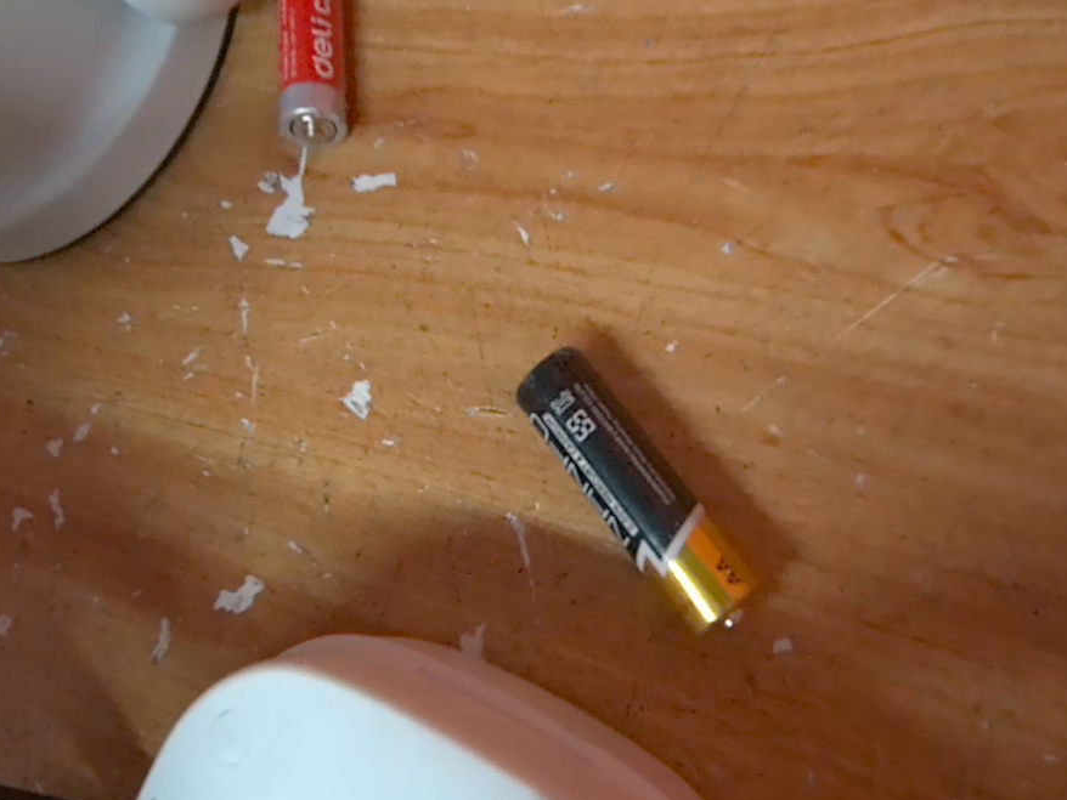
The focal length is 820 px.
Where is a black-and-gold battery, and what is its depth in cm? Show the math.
Location: (627, 480)
Endpoints: (536, 367), (736, 619)
Span in the image = sqrt((736 - 536)^2 + (619 - 367)^2) = 322 px
True span: about 4.9 cm
Distance from the camera = focal length * true span / span in the image = 820 * 4.9 / 322 = 12.5 cm
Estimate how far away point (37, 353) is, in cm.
19.5
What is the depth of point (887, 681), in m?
0.12
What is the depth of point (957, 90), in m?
0.14
